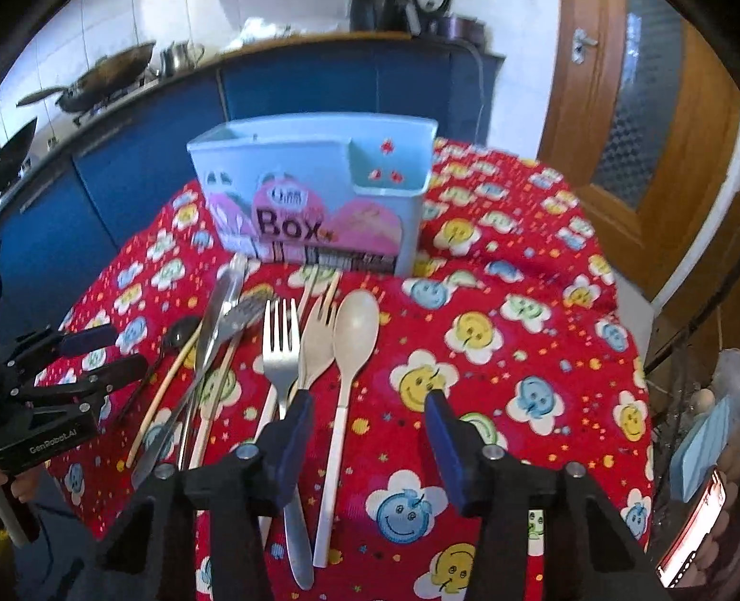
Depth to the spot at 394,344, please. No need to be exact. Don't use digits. Eighteen centimetres
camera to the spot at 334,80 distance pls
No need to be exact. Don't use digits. Sixty-five centimetres
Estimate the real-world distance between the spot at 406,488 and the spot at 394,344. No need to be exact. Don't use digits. Nine centimetres
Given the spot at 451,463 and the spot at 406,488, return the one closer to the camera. The spot at 451,463
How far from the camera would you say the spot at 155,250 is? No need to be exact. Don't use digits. Twenty-seven centimetres
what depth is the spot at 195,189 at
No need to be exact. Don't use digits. Thirty-five centimetres
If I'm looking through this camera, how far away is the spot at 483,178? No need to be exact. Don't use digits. Thirty-four centimetres
